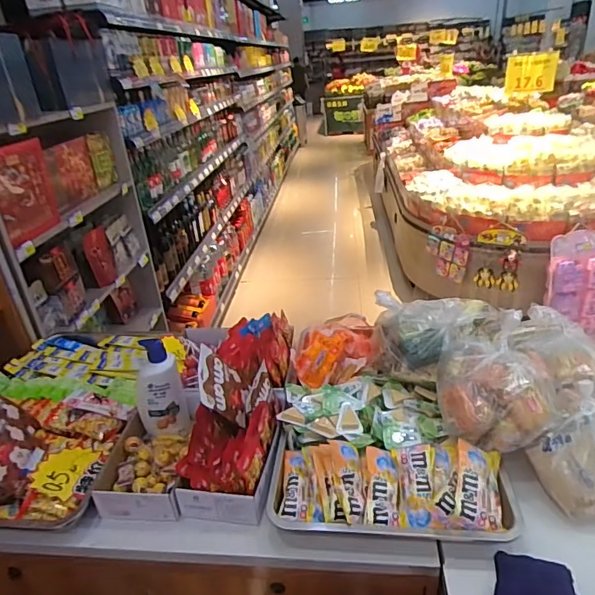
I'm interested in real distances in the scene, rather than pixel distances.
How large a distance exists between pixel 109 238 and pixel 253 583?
1.320 meters

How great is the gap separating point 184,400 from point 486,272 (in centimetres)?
209.5

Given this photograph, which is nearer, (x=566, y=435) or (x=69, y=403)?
(x=566, y=435)

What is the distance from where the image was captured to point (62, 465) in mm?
850

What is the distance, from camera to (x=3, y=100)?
3.749 feet

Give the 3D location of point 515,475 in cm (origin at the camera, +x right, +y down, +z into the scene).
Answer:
(37.5, 30.6, 79.5)

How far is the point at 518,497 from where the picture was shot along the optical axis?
779 millimetres

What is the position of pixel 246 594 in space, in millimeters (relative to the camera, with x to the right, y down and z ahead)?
(-93, 538, 836)

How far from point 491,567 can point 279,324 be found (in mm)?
655

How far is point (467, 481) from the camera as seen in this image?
0.726m

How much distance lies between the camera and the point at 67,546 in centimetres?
74.8

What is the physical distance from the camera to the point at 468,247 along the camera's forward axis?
258.9 centimetres

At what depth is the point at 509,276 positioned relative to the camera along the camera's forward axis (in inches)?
99.25

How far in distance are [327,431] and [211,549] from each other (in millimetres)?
280

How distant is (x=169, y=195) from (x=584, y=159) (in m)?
2.148

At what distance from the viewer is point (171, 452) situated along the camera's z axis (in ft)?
2.839

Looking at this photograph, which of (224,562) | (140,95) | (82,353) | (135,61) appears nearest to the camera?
(224,562)

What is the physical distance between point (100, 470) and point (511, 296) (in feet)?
7.631

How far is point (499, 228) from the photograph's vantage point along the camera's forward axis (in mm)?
2457

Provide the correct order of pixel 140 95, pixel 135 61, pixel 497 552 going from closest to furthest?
1. pixel 497 552
2. pixel 135 61
3. pixel 140 95

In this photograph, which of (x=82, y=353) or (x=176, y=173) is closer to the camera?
(x=82, y=353)

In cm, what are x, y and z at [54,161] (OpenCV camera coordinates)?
(-73.6, -41.2, 140.1)

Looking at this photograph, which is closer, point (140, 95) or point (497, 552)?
point (497, 552)
